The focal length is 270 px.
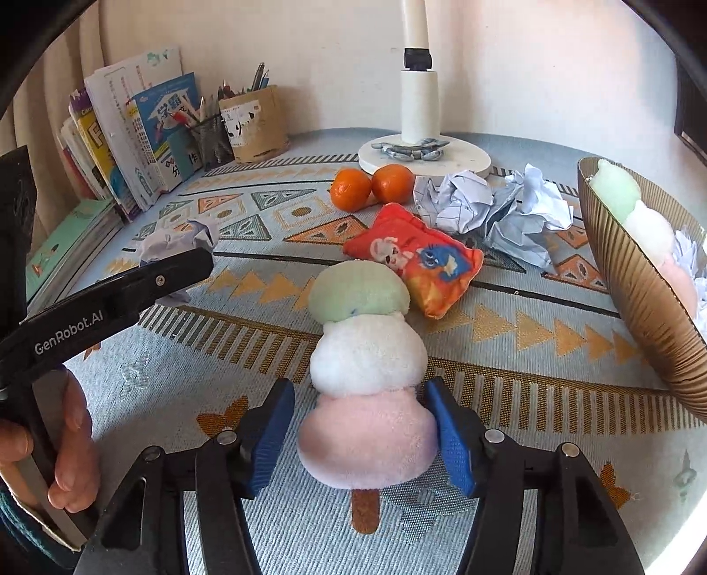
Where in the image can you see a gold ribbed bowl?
(641, 301)

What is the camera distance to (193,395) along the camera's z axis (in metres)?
0.14

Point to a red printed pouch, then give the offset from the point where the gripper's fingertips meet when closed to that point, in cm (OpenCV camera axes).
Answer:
(420,261), offset (3.4, -6.6, 1.8)

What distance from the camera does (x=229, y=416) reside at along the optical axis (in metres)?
0.13

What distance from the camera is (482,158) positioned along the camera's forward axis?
0.26m

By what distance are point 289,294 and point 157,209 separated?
1.186 feet

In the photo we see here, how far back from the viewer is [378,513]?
0.09m

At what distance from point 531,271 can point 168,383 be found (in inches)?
10.27

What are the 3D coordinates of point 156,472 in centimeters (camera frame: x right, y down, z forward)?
(-5.9, 4.6, 5.3)

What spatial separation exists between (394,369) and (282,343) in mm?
74

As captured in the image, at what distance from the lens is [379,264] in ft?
0.47

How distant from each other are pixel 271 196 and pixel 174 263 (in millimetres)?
189

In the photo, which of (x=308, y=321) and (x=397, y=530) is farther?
(x=308, y=321)

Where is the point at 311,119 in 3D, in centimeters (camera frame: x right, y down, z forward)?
(-7.7, -32.5, 36.8)

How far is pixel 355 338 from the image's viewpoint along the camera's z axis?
112 mm

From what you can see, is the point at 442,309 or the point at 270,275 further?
the point at 270,275

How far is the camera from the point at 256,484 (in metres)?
0.07

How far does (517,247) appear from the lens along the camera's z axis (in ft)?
0.51

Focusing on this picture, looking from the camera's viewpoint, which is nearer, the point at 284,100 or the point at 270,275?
the point at 270,275
